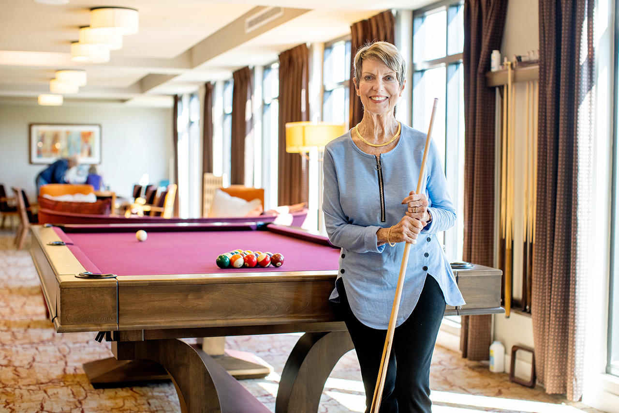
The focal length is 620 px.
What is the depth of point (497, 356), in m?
3.916
